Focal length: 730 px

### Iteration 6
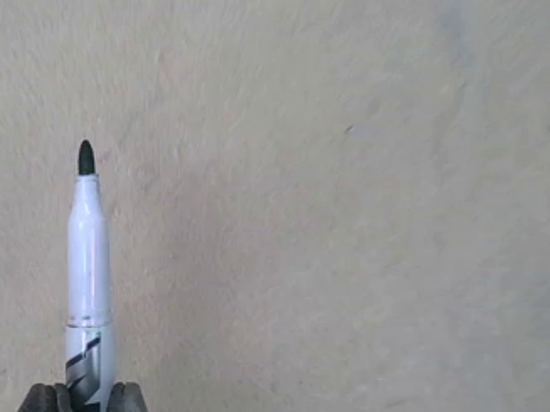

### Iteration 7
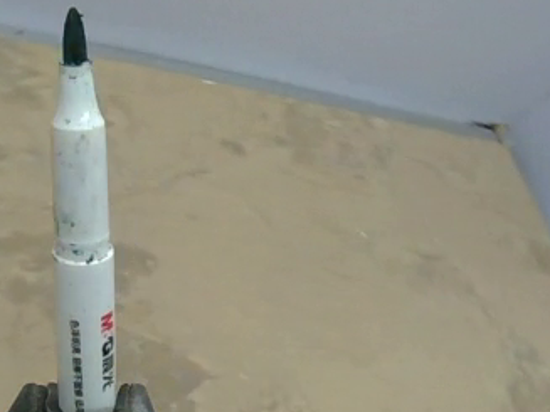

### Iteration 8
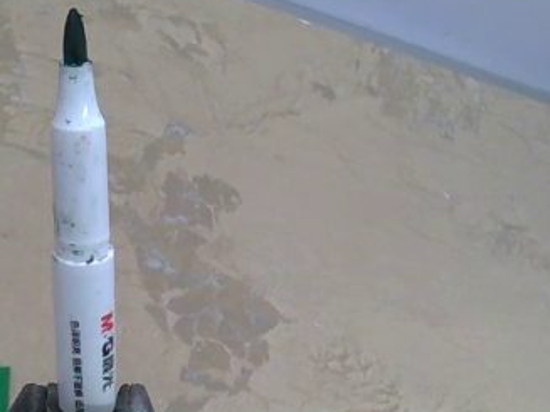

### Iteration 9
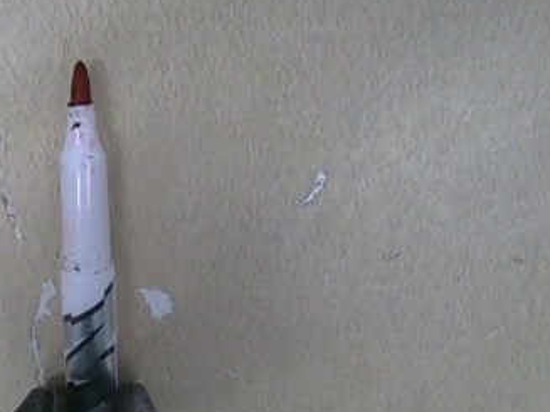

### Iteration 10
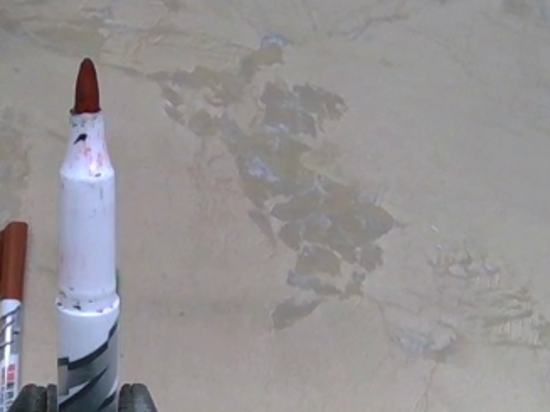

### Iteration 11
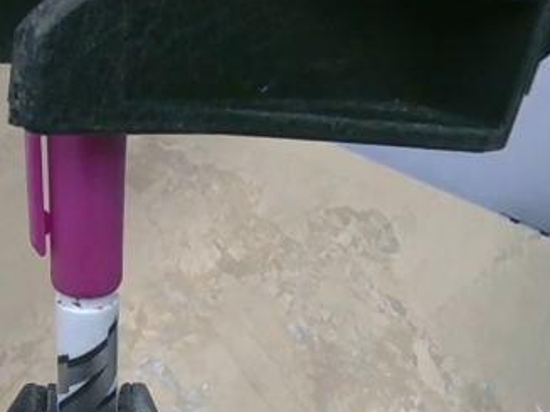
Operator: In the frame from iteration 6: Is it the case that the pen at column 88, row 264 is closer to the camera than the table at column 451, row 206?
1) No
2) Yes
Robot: 2) Yes
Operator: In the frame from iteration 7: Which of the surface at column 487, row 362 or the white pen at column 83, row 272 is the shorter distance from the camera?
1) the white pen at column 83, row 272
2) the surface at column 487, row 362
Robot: 1) the white pen at column 83, row 272
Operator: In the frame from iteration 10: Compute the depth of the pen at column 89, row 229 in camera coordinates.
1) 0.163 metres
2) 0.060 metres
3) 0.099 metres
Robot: 3) 0.099 metres
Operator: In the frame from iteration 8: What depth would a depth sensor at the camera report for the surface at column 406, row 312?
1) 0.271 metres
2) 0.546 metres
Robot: 2) 0.546 metres
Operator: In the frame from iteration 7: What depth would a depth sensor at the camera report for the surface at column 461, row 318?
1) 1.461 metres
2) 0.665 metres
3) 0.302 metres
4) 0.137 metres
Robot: 2) 0.665 metres
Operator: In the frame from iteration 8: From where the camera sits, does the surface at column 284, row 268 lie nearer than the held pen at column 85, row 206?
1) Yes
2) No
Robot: 2) No
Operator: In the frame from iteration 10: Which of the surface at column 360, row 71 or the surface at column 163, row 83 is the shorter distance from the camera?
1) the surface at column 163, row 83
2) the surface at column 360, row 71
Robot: 1) the surface at column 163, row 83
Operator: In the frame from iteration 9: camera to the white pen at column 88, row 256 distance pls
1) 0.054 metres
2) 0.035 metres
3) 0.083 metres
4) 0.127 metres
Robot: 4) 0.127 metres
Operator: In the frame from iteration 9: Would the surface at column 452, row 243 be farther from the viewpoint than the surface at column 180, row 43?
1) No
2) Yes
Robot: 2) Yes
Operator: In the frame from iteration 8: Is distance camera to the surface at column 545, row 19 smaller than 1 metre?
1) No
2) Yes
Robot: 2) Yes
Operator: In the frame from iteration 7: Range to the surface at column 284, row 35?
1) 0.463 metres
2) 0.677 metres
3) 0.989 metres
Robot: 2) 0.677 metres
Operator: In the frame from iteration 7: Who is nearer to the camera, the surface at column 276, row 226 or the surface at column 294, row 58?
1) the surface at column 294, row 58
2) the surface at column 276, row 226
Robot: 2) the surface at column 276, row 226
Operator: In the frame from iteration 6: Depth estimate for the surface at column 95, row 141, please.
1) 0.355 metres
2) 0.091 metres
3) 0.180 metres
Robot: 3) 0.180 metres
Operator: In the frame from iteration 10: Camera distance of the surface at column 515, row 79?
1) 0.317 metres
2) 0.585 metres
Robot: 2) 0.585 metres
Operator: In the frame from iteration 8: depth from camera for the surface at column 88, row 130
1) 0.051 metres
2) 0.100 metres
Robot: 2) 0.100 metres
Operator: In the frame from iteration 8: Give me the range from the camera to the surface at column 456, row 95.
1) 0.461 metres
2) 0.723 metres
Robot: 2) 0.723 metres
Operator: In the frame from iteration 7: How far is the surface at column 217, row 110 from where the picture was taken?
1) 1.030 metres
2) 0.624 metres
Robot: 2) 0.624 metres
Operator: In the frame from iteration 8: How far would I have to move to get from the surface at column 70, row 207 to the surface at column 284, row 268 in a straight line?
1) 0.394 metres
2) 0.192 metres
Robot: 1) 0.394 metres
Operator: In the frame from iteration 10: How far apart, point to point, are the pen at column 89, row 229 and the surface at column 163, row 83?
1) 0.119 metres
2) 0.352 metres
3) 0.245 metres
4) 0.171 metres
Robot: 2) 0.352 metres
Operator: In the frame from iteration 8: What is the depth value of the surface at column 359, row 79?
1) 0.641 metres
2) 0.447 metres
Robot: 1) 0.641 metres
